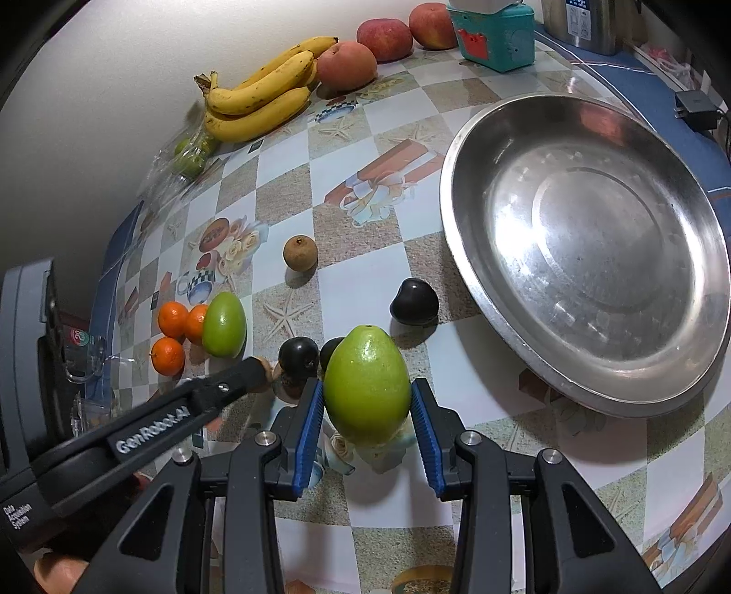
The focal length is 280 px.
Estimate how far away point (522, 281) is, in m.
0.146
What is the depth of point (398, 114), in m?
0.215
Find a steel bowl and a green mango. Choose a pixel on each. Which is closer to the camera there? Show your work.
Steel bowl: pixel (466, 229), depth ~ 14.2 cm
Green mango: pixel (368, 388), depth ~ 10.1 cm
Depths: 10.1 < 14.2
Closer: green mango
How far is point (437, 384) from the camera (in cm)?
15.2
